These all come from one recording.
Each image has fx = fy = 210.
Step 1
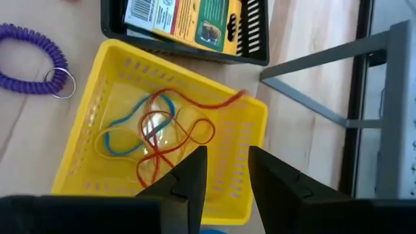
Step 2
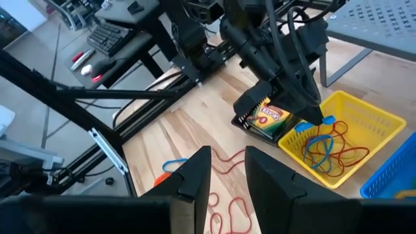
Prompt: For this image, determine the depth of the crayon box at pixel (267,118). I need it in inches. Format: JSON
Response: {"result_in": 17.3}

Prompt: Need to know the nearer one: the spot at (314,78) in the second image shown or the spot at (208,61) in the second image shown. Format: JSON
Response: {"result": "spot at (314,78) in the second image shown"}

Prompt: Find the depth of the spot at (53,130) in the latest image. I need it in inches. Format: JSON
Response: {"result_in": 111.5}

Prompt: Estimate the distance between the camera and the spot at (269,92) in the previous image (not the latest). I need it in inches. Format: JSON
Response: {"result_in": 11.5}

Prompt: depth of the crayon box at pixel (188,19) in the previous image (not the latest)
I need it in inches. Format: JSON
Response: {"result_in": 8.1}

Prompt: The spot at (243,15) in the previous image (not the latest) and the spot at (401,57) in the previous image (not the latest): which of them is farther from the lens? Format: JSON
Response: {"result": "spot at (243,15) in the previous image (not the latest)"}

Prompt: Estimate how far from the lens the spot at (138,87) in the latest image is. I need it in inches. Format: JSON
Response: {"result_in": 90.8}

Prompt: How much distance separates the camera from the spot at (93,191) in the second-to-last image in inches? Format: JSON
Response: {"result_in": 6.4}

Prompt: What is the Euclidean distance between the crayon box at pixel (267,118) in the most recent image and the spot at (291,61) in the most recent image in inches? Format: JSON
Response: {"result_in": 6.7}

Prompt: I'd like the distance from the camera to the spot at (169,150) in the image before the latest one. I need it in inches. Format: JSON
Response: {"result_in": 8.2}

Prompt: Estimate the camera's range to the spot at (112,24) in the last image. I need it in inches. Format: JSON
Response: {"result_in": 44.3}

